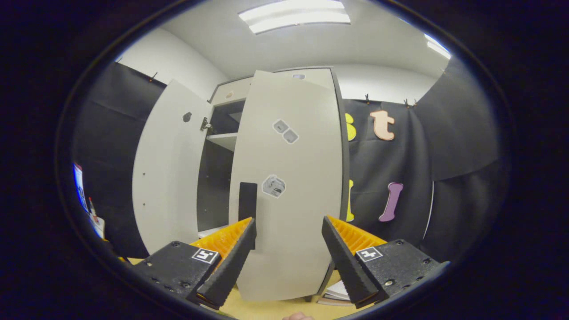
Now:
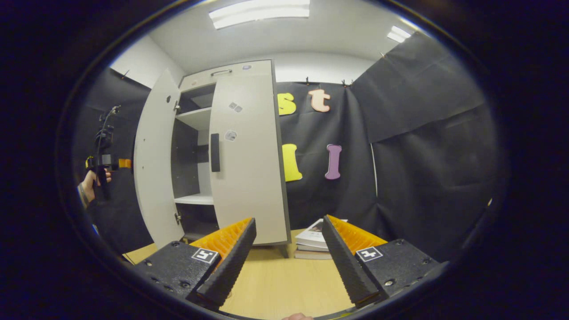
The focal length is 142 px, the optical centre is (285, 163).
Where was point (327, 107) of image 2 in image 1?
[391, 135]
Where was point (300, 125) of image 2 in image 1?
[360, 156]
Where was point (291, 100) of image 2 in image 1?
[351, 123]
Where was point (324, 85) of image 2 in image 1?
[386, 105]
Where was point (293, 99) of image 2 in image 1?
[353, 122]
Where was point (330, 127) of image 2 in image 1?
[393, 160]
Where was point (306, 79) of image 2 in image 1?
[366, 96]
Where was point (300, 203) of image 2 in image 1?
hidden
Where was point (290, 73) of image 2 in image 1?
[348, 88]
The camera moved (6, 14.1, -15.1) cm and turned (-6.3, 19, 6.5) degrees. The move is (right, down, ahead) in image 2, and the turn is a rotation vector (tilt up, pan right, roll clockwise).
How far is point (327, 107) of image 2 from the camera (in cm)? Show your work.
Match in image 1: (391, 135)
Lens distortion: too large to triangulate
Estimated depth ~ 106.1 cm
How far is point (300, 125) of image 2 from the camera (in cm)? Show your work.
Match in image 1: (360, 156)
Lens distortion: too large to triangulate
Estimated depth ~ 104.2 cm
